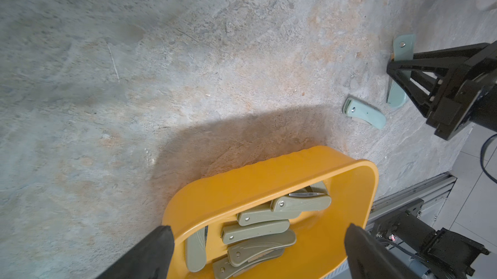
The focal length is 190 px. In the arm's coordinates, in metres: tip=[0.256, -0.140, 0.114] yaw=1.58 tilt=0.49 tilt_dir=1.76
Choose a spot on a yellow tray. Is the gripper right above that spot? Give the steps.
Yellow tray: at (208, 202)
Going straight down, the gripper lands at: (210, 145)
Error right in the image: about -0.014 m
Error up in the image: about -0.022 m
Image right, in the arm's axes = (cos(yaw), sin(yaw)) = (cos(1.58), sin(1.58)) = (-0.009, 1.000)
Image up, in the arm's axes = (-sin(yaw), cos(yaw)) = (-1.000, -0.009)
Move = error right * image right + error up * image up = -0.014 * (-0.009, 1.000) + (-0.022) * (-1.000, -0.009) = (0.022, -0.014) m
New position = tip + move = (0.256, -0.140) + (0.022, -0.014) = (0.278, -0.154) m
Length of the move = sqrt(0.022^2 + (-0.014)^2) = 0.026 m
Lined up (within 0.02 m)? 0.026 >= 0.02, so no
